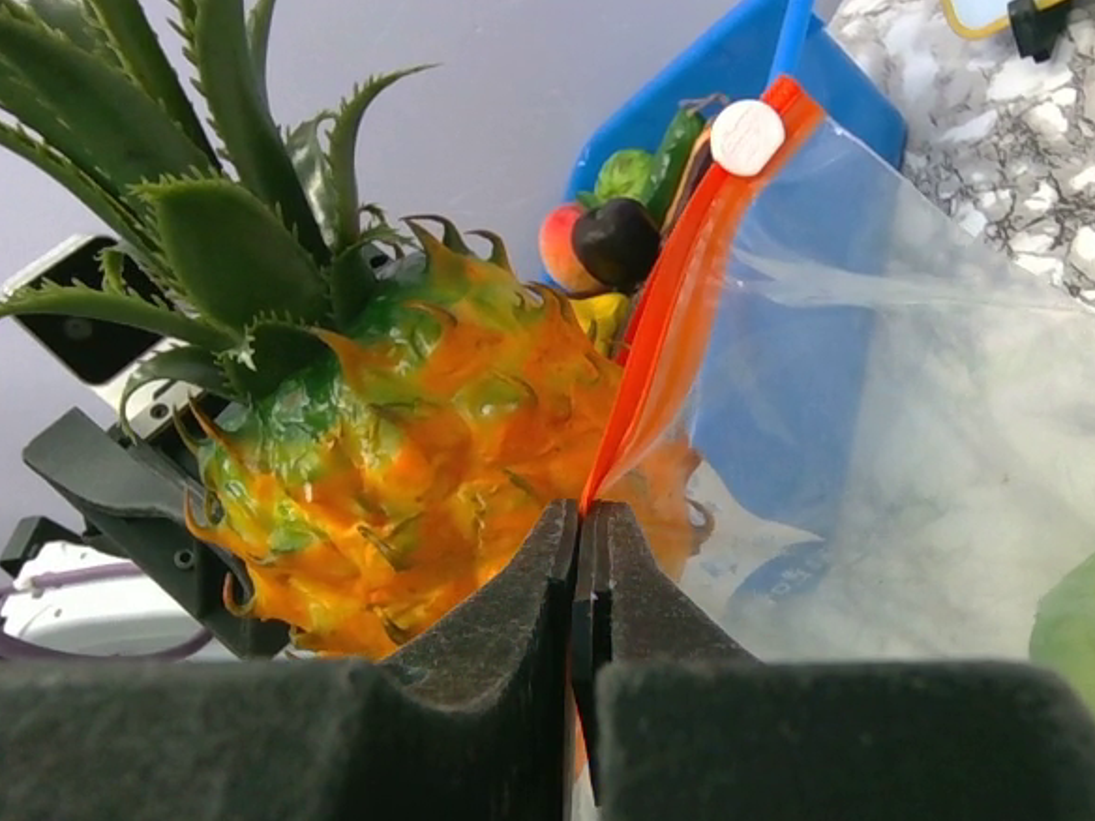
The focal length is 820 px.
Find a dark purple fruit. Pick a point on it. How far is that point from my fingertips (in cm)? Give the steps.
Where the fingertips would meet: pixel (589, 514), depth ≈ 14.9 cm
Dark purple fruit: pixel (612, 231), depth ≈ 57.3 cm
Forward = object depth - fingertip depth = 57.3 - 14.9 = 42.4 cm
Right of the fingertips ≈ -0.3 cm
Down from the fingertips ≈ -14.7 cm
Total distance = √(forward² + right² + down²) = √(42.4² + (-0.3)² + (-14.7)²) = 44.9 cm
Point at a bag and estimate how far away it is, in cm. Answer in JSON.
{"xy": [960, 497], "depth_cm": 38.7}
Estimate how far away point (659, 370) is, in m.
0.16
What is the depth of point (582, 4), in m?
0.67
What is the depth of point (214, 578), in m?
0.24
